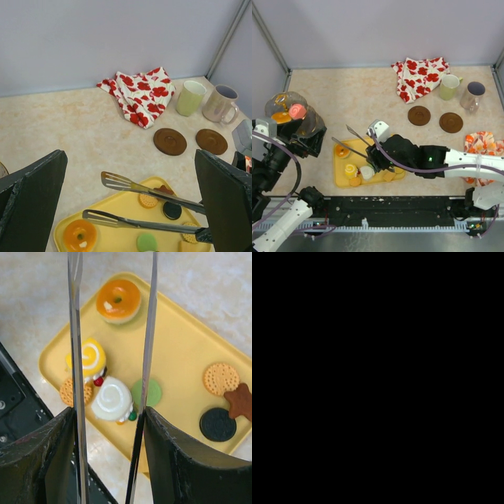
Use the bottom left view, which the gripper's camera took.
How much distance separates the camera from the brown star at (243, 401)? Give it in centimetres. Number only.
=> 30.1
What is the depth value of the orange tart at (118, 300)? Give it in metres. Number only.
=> 0.340
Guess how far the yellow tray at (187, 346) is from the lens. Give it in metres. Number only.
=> 0.341
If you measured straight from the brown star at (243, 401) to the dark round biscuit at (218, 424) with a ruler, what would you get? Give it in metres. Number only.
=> 0.045
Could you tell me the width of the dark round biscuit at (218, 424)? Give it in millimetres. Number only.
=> 48
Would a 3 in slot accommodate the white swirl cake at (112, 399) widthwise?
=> yes
